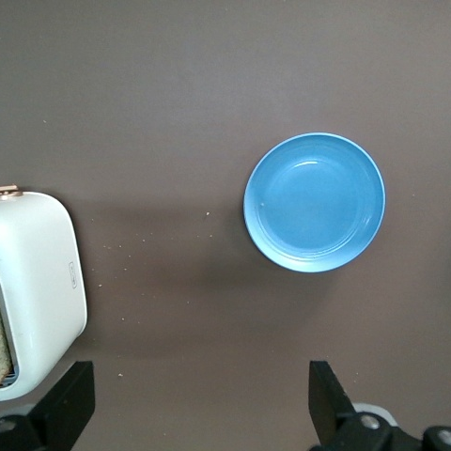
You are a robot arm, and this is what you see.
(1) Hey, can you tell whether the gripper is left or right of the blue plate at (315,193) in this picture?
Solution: left
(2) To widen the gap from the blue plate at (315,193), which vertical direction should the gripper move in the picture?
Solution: down
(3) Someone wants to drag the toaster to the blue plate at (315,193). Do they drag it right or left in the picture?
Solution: right
